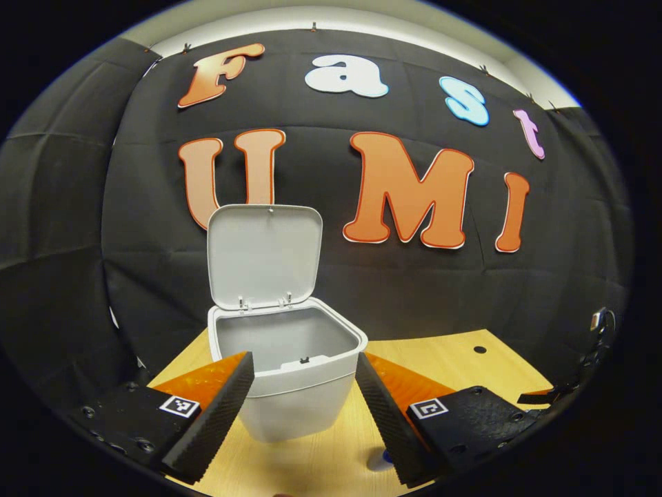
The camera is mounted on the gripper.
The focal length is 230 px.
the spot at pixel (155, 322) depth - 22.7 in
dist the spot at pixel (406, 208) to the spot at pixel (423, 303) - 13.7 in
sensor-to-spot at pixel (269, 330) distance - 16.6 in
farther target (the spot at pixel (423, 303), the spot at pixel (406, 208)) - The spot at pixel (423, 303)
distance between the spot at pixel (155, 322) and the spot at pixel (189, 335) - 5.8 in
